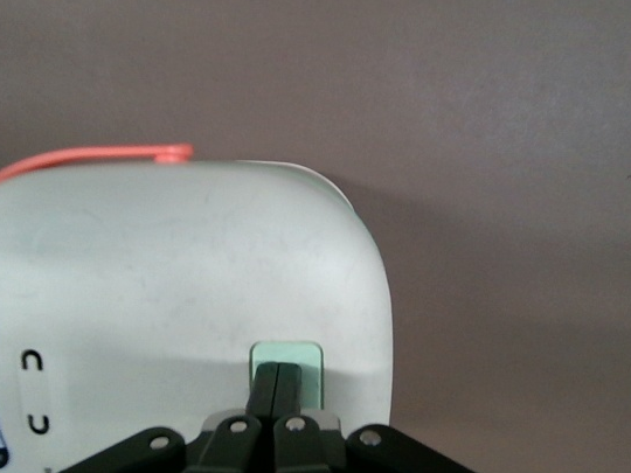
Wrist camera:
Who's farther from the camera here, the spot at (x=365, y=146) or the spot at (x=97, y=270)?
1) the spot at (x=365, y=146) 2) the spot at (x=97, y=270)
1
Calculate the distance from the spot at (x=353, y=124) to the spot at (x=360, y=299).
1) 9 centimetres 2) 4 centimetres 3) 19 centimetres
3
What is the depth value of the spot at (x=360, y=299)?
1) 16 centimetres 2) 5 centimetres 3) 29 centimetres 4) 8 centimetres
1
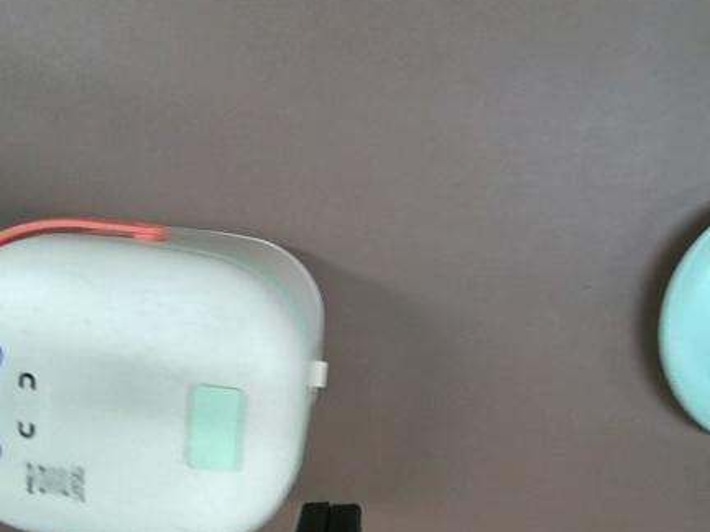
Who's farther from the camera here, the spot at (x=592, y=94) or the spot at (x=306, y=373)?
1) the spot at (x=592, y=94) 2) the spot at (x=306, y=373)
1
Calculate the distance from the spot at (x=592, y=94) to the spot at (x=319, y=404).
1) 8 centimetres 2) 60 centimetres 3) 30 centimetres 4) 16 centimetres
3
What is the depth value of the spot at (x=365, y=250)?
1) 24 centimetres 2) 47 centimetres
2
